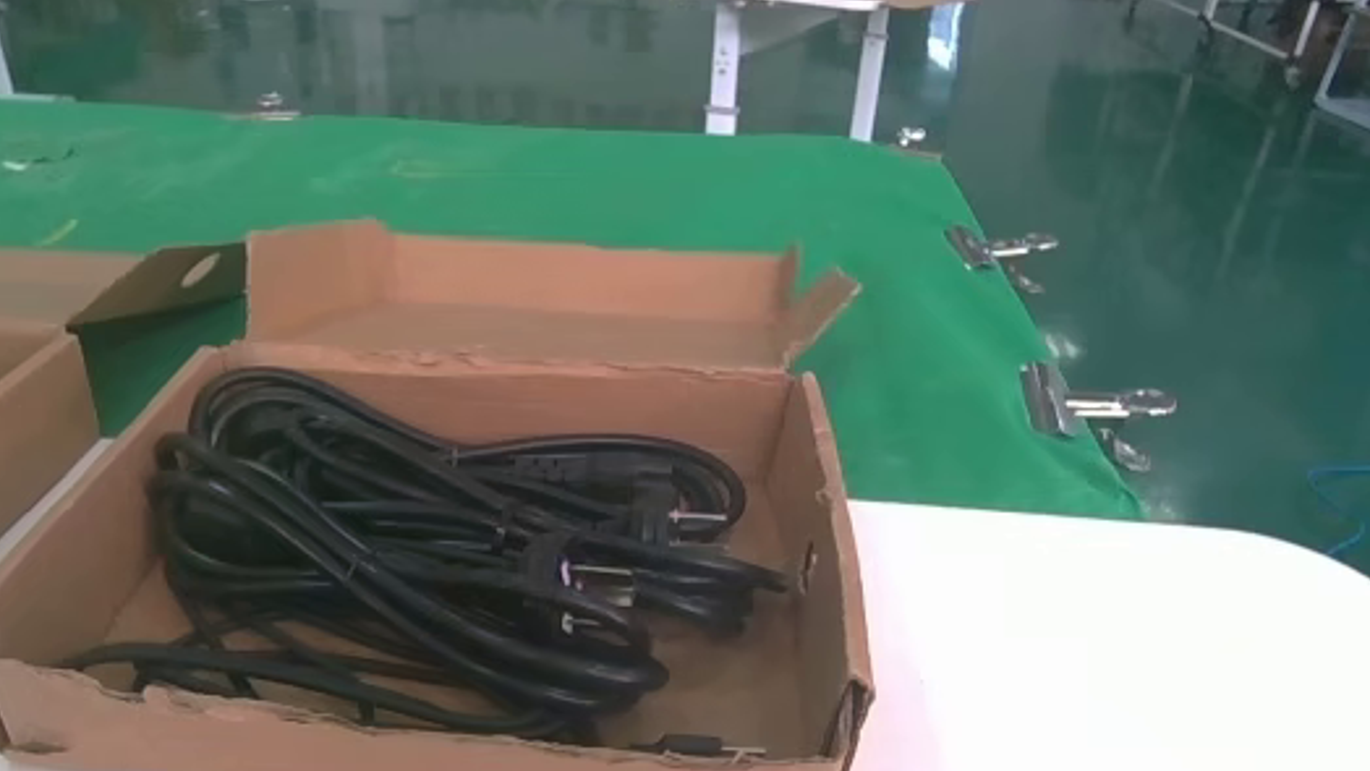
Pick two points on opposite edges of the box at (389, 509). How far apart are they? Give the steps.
Real size ~ 24.1 cm
Endpoints: (79, 481), (853, 552)
Apparent size = sqrt((853 - 79)**2 + (552 - 481)**2) = 777 px
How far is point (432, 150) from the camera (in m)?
0.833
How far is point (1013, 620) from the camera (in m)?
0.350
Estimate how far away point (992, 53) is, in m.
4.084
